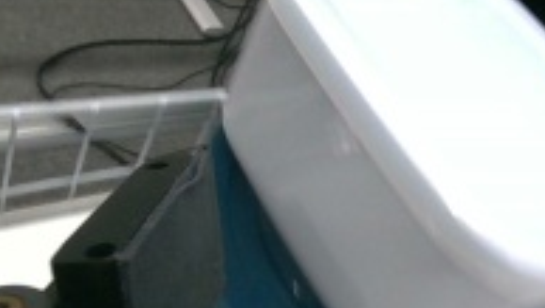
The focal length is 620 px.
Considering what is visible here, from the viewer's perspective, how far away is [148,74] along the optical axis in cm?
163.9

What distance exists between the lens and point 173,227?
0.094 metres

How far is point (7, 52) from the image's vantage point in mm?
1504

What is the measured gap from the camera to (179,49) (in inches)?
69.32

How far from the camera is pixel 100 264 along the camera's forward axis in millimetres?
76
